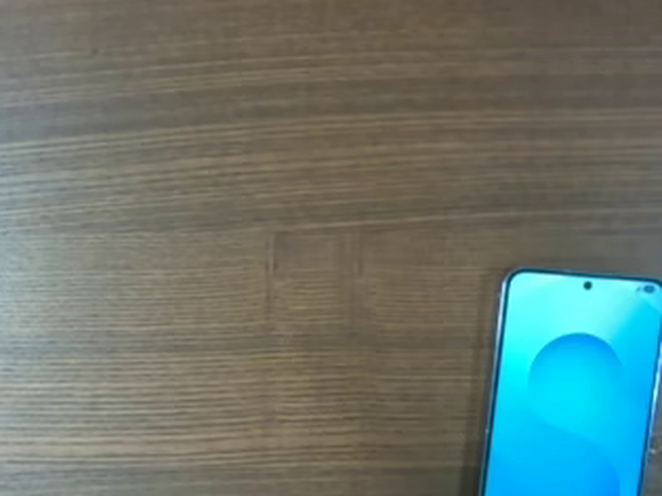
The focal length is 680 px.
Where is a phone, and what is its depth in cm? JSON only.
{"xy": [581, 341], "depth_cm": 28.7}
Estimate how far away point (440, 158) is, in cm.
28.7
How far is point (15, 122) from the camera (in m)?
0.285
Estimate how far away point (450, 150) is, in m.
0.287
